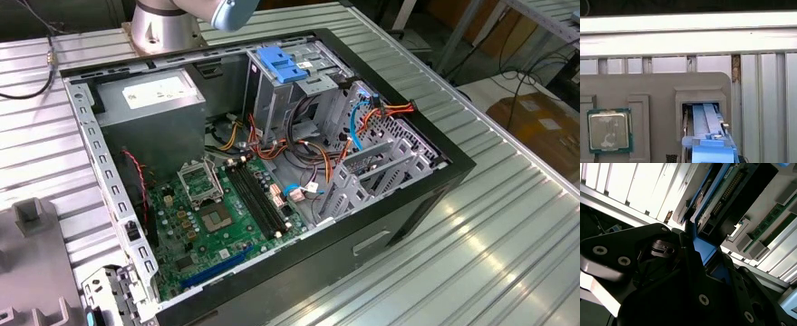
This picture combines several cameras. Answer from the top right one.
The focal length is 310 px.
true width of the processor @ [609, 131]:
0.036 m
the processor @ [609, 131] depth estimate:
0.254 m
